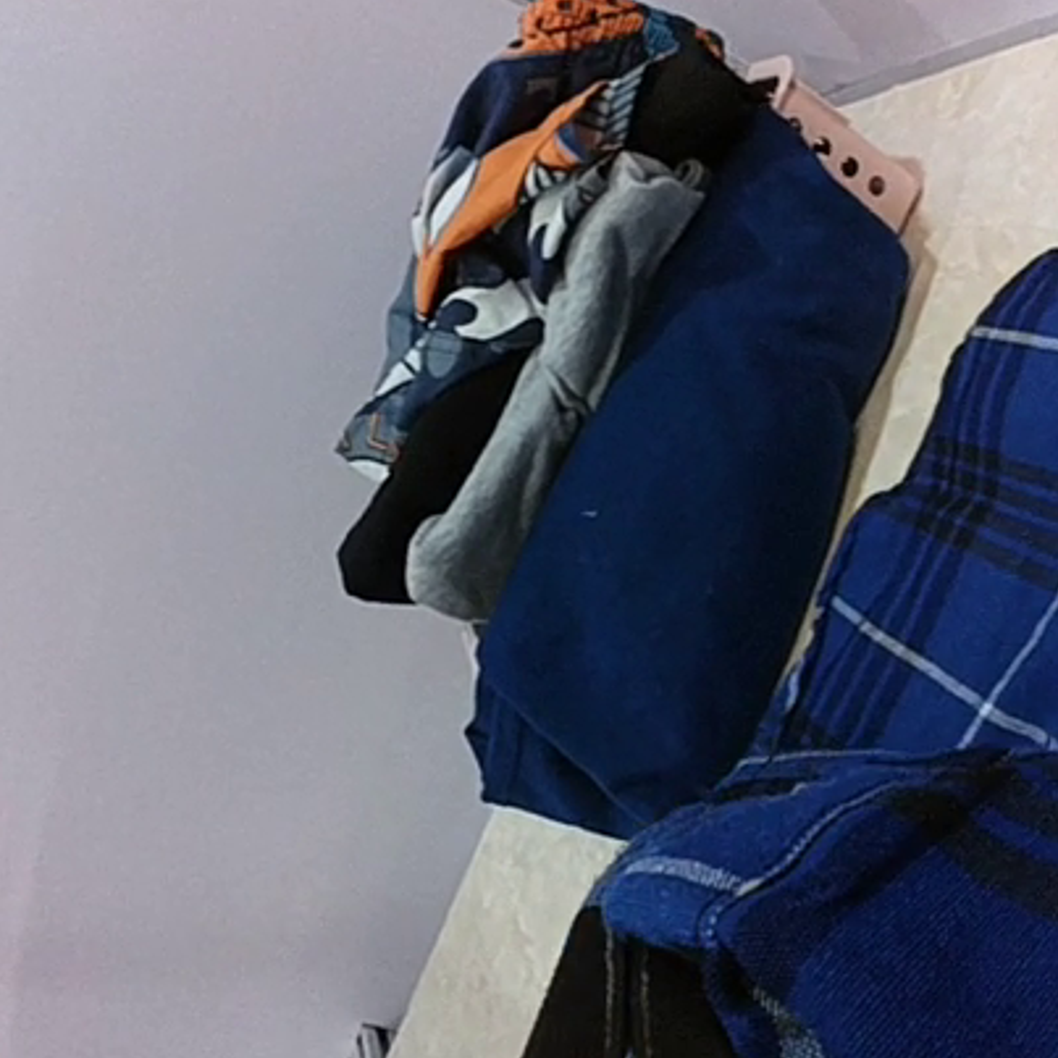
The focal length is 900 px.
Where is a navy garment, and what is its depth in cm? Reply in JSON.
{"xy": [649, 615], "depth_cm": 32.3}
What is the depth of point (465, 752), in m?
0.574
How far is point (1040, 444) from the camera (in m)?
0.240
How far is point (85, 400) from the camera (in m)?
0.457
